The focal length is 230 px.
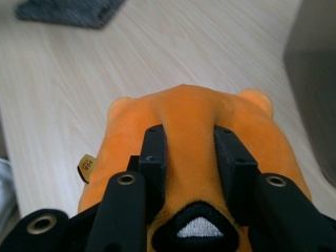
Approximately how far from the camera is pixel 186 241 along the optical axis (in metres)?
0.068

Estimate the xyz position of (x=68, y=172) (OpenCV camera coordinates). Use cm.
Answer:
(-9.8, 4.6, 22.3)

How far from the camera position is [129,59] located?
12.20 inches

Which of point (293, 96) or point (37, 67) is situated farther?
point (37, 67)

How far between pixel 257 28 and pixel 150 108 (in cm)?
29.0

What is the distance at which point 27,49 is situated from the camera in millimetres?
328

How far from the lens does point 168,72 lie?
11.57 inches

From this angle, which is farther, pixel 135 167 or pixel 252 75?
pixel 252 75

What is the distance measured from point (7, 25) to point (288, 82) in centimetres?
42.7

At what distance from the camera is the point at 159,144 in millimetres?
83

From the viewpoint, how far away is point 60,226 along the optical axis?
55 millimetres

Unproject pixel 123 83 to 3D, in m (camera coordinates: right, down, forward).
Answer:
(-0.056, -0.053, 0.286)

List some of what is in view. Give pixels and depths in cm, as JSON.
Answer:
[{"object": "plush", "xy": [189, 137], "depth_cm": 8.9}]

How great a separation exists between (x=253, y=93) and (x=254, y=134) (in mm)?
49

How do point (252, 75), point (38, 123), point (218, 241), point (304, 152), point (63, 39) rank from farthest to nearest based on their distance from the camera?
point (63, 39), point (252, 75), point (38, 123), point (304, 152), point (218, 241)

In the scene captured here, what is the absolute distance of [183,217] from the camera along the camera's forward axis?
71 millimetres

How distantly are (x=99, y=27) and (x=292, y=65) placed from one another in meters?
0.277

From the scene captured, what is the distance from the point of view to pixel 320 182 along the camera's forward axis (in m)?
0.210
